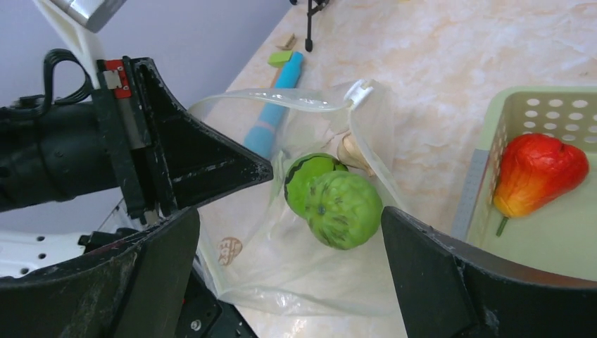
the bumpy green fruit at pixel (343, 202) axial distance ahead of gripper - 6.9cm.
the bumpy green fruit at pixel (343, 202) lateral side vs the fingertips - Right.
